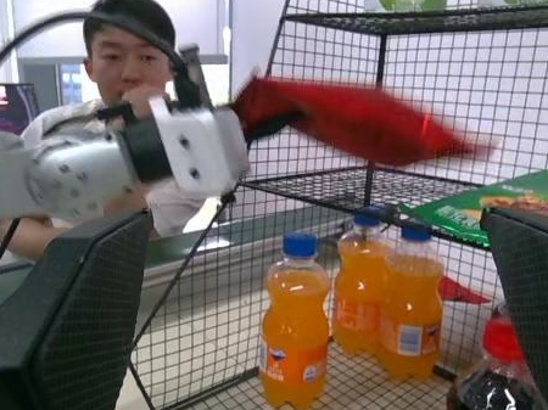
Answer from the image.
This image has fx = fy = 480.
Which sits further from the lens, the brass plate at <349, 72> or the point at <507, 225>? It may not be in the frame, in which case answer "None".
None
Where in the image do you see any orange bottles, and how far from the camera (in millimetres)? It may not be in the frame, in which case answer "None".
<295, 326>, 415 mm
